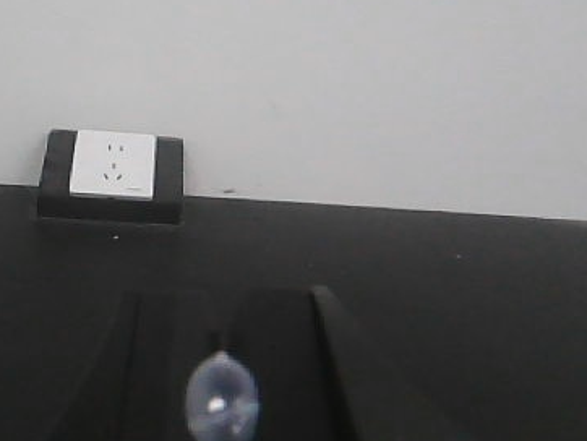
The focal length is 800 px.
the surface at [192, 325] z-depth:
11cm.
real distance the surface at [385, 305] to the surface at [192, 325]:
61cm.
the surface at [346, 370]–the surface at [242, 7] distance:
77cm.
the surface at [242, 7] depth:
83cm.
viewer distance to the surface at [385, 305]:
71cm.
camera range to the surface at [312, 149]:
90cm.
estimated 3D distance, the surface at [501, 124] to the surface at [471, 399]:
42cm.
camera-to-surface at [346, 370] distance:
10cm.
